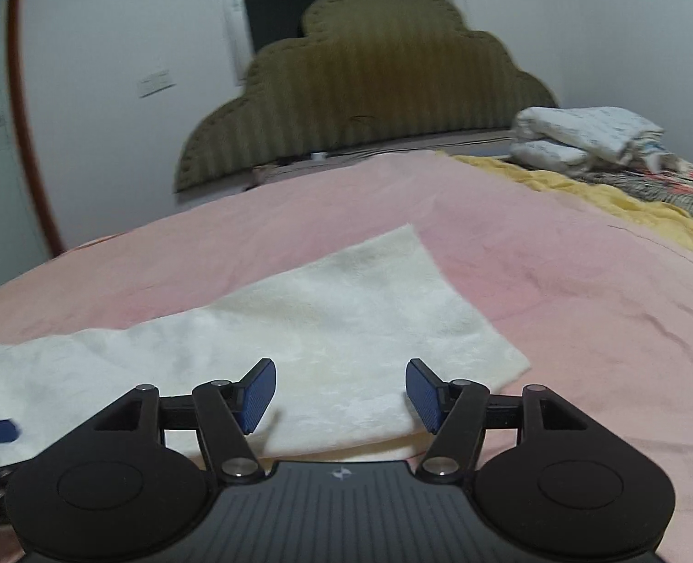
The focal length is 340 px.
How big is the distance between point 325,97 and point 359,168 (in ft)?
2.87

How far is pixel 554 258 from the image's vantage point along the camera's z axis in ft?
0.93

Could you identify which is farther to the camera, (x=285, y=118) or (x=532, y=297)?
(x=285, y=118)

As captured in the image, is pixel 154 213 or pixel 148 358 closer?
pixel 148 358

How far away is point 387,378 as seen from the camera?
16.8 cm

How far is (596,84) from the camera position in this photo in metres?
1.33

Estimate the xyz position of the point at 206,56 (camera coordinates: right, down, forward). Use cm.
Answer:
(-64.9, -105.1, 125.1)

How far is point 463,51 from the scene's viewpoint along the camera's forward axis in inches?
56.05

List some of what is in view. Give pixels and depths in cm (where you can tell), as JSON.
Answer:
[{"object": "folded white bedding", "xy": [583, 138], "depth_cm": 61.9}, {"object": "pants", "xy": [345, 318]}]

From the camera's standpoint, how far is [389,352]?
0.18 m

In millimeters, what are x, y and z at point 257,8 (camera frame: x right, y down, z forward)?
(-429, -1327, 1232)

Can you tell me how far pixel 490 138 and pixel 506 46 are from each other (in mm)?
695

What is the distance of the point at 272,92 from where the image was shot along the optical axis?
53.20 inches

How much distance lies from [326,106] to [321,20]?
44.7 cm

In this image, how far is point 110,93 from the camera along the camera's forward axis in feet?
3.89

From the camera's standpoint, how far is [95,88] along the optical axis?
3.761ft

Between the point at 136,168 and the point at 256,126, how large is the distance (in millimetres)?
632

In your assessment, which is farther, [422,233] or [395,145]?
[395,145]
